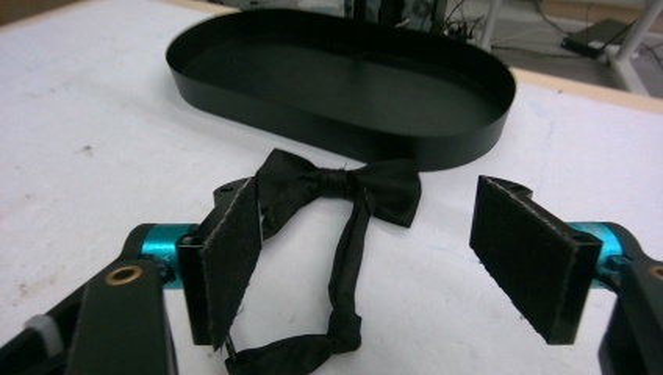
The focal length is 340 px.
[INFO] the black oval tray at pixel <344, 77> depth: 31.3cm
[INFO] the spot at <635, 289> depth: 6.0cm
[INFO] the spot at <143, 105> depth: 28.8cm
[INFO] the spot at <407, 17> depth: 150.7cm
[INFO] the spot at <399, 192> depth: 20.0cm
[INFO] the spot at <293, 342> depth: 14.4cm
